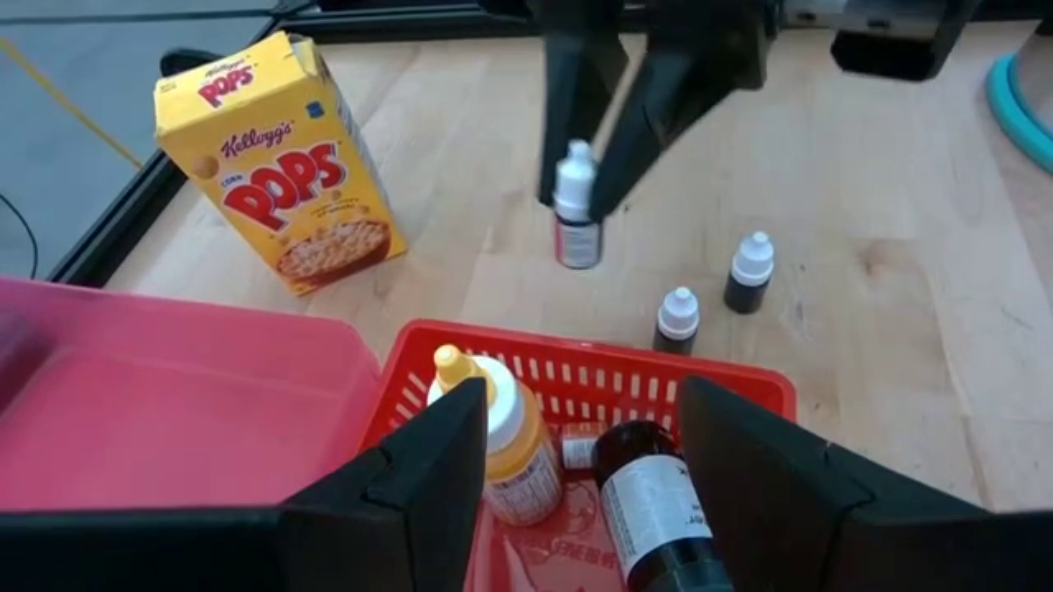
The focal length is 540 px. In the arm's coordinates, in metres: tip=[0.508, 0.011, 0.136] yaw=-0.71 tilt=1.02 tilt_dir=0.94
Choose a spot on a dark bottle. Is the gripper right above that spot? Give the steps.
Dark bottle: pixel (658, 500)
Going straight down, the gripper lands at: (600, 550)
Error right in the picture ≈ 0.020 m
Error up in the picture ≈ 0.004 m
Picture right, in the arm's axes = (cos(yaw), sin(yaw)) = (cos(-0.71), sin(-0.71)) = (0.758, -0.652)
Picture up, in the arm's axes = (-sin(yaw), cos(yaw)) = (0.652, 0.758)
Move = error right × picture right + error up × picture up = 0.020 × (0.758, -0.652) + 0.004 × (0.652, 0.758) = (0.018, -0.010) m
Goal = tip + move = (0.508, 0.011) + (0.018, -0.010) = (0.526, 0.001) m
Distance to move = √(0.018² + (-0.010)²) = 0.021 m
Lined up (within 0.02 m)? 0.021 ≥ 0.02, so no
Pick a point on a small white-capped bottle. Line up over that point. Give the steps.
Small white-capped bottle: pixel (576, 216)
Going straight down, the gripper lands at: (600, 550)
Error right in the picture ≈ 0.001 m
Error up in the picture ≈ 0.089 m
Picture right, in the arm's axes = (cos(yaw), sin(yaw)) = (cos(-0.71), sin(-0.71)) = (0.758, -0.652)
Picture up, in the arm's axes = (-sin(yaw), cos(yaw)) = (0.652, 0.758)
Move = error right × picture right + error up × picture up = 0.001 × (0.758, -0.652) + 0.089 × (0.652, 0.758) = (0.059, 0.067) m
Goal = tip + move = (0.508, 0.011) + (0.059, 0.067) = (0.567, 0.078) m
Distance to move = √(0.059² + 0.067²) = 0.089 m
Lined up before the move (within 0.02 m)? 0.089 ≥ 0.02, so no
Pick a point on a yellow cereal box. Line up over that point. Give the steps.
Yellow cereal box: pixel (282, 165)
Going straight down, the gripper lands at: (600, 550)
Error right in the picture ≈ -0.135 m
Error up in the picture ≈ 0.152 m
Picture right, in the arm's axes = (cos(yaw), sin(yaw)) = (cos(-0.71), sin(-0.71)) = (0.758, -0.652)
Picture up, in the arm's axes = (-sin(yaw), cos(yaw)) = (0.652, 0.758)
Move = error right × picture right + error up × picture up = -0.135 × (0.758, -0.652) + 0.152 × (0.652, 0.758) = (-0.003, 0.203) m
Goal = tip + move = (0.508, 0.011) + (-0.003, 0.203) = (0.505, 0.214) m
Distance to move = √((-0.003)² + 0.203²) = 0.203 m
Lined up before the move (within 0.02 m)? 0.203 ≥ 0.02, so no
